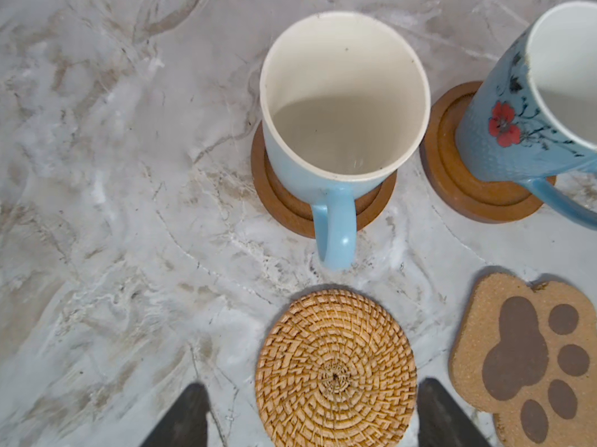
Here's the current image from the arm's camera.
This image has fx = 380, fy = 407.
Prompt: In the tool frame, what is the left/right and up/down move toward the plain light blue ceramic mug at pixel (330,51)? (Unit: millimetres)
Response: 10 millimetres to the right and 58 millimetres up

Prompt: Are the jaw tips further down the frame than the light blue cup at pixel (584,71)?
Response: yes

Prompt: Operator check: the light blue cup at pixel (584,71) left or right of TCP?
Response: right

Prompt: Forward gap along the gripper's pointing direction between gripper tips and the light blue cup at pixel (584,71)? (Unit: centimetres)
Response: 16.7 centimetres

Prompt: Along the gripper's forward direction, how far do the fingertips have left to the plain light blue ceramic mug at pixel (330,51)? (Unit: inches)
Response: 5.8 inches

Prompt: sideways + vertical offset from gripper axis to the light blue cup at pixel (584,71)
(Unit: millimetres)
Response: 162 millimetres to the right and 44 millimetres up

